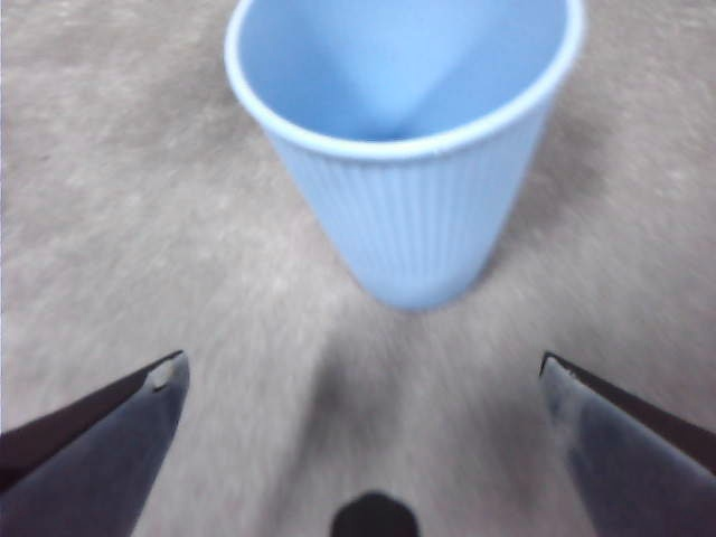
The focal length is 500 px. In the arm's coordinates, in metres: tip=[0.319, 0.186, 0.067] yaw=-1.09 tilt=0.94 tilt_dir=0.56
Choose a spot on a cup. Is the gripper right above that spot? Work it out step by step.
Cup: pixel (408, 147)
Where the gripper would land: (380, 417)
Error right in the picture ≈ 0.013 m
Error up in the picture ≈ 0.023 m
Picture right, in the arm's axes = (cos(yaw), sin(yaw)) = (cos(-1.09), sin(-1.09)) = (0.462, -0.887)
Picture up, in the arm's axes = (-sin(yaw), cos(yaw)) = (0.887, 0.462)
Move = error right × picture right + error up × picture up = 0.013 × (0.462, -0.887) + 0.023 × (0.887, 0.462) = (0.026, -0.001) m
New position = tip + move = (0.319, 0.186) + (0.026, -0.001) = (0.345, 0.185) m
Length of the move = √(0.026² + (-0.001)²) = 0.026 m
Lined up (within 0.02 m)? 0.026 ≥ 0.02, so no
